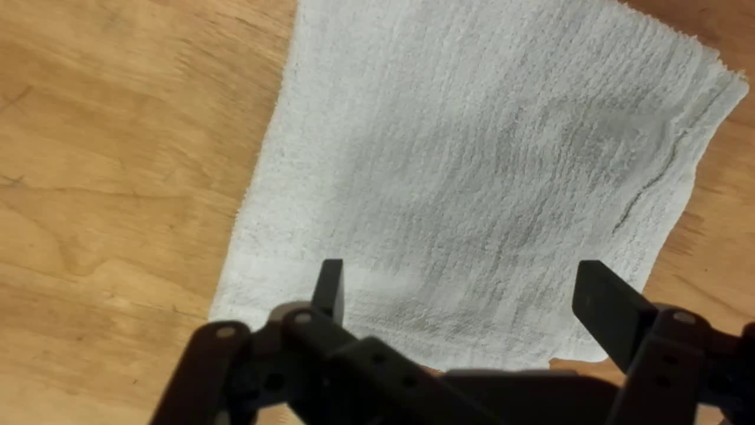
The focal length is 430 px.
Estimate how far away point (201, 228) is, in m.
0.233
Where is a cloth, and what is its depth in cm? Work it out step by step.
Position in the image: (448, 172)
Edge pixels: (268, 129), (678, 217)
Size in pixels = sqrt((678 - 268)**2 + (217 - 129)**2) = 419 px
True size ~ 22.7 cm
Depth = focal length * true size / size in pixels = 430 * 22.7 / 419 = 23.3 cm
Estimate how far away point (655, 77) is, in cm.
20.9
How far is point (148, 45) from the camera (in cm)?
20.0
